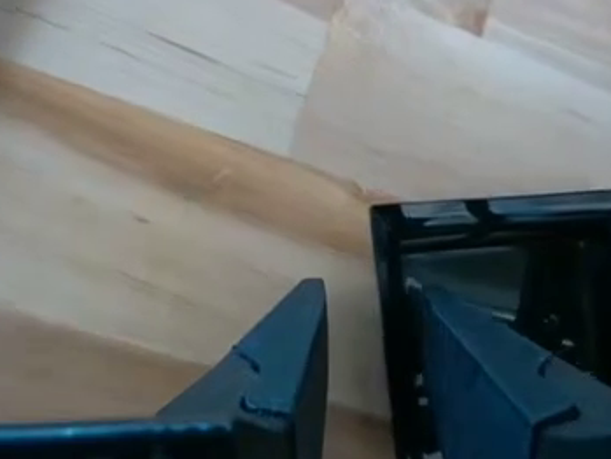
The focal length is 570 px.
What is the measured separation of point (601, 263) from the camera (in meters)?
0.118

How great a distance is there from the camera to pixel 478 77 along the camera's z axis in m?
0.128

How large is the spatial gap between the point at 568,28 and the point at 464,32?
28mm

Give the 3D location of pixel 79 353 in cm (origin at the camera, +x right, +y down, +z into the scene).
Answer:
(-4.2, 2.3, 10.7)

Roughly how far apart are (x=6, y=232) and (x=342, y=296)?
6.5 cm

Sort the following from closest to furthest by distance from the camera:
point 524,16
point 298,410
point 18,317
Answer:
point 298,410, point 18,317, point 524,16

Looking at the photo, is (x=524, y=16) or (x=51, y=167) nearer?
(x=51, y=167)

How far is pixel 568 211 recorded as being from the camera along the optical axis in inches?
4.50

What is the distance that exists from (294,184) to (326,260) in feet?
0.055

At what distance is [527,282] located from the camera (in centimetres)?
11.8

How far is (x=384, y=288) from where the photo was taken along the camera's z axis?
0.367 feet

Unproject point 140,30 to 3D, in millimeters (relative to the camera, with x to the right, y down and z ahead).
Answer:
(-34, -41, 116)

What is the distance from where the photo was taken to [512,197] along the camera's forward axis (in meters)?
0.115

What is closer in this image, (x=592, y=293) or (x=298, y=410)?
(x=298, y=410)

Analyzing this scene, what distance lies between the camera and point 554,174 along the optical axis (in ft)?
0.422

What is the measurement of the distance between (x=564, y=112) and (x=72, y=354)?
0.119 metres

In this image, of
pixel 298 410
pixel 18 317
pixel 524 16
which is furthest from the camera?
pixel 524 16

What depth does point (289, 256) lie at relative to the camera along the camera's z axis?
116 mm

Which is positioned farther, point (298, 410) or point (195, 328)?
point (195, 328)

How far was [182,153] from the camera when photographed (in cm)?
11.5

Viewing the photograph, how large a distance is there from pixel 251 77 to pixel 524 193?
2.60 inches

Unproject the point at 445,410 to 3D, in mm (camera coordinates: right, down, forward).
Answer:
(22, 29, 89)
